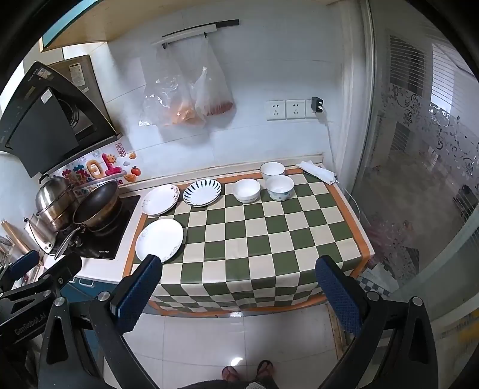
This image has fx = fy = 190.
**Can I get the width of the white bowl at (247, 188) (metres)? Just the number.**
0.111

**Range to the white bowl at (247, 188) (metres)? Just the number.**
0.756

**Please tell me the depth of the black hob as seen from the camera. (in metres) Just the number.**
0.669

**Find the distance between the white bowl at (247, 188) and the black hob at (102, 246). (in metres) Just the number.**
0.720

